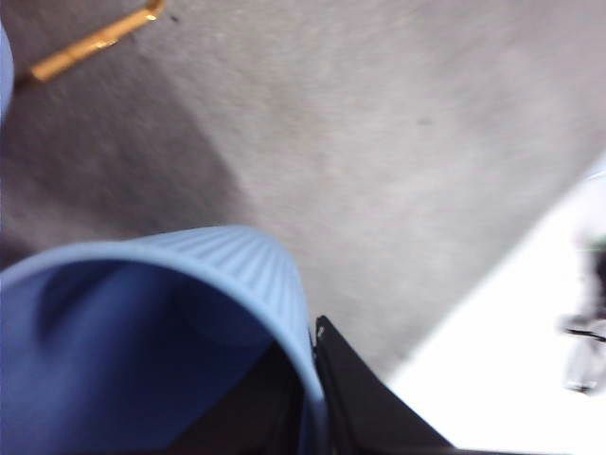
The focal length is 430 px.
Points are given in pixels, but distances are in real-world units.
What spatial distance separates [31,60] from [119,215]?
82 mm

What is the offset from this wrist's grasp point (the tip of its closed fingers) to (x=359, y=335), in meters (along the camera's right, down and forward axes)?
(0.031, 0.040, 0.158)

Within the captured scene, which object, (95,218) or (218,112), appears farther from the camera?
(218,112)

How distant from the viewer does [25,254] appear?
0.20 m

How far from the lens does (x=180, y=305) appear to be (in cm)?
19.3

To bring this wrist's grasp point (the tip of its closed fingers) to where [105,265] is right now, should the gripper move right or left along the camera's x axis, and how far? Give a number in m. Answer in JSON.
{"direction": "left", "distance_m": 0.067}

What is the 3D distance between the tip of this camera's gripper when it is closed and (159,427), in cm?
6.4

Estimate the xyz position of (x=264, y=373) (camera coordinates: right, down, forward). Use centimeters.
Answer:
(-0.9, 3.0, 9.0)

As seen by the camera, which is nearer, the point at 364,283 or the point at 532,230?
the point at 364,283

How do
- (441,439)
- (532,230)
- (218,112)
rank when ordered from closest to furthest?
1. (441,439)
2. (218,112)
3. (532,230)

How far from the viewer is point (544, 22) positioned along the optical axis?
33.4 centimetres

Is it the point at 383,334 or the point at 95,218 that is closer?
the point at 95,218

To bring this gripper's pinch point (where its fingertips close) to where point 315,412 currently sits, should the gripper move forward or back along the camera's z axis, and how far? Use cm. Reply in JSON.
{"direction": "back", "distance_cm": 3.9}

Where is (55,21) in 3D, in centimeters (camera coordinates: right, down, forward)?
(-12.1, -9.8, 20.4)

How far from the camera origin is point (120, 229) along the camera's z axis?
22.1 cm

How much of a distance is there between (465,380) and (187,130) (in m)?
0.26

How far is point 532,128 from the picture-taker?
33.3cm

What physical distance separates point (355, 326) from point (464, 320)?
91 mm

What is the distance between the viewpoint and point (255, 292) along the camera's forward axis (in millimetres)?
86

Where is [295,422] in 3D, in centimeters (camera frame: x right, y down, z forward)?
(-0.3, 4.1, 9.2)

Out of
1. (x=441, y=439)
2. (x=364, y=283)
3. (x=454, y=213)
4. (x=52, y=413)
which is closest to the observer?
(x=441, y=439)

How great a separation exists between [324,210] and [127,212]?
11.2 cm

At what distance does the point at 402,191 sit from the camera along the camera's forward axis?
289mm

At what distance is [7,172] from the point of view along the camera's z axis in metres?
0.20

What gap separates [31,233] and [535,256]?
339 mm

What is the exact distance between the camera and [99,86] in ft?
0.70

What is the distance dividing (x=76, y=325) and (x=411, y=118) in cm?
23.2
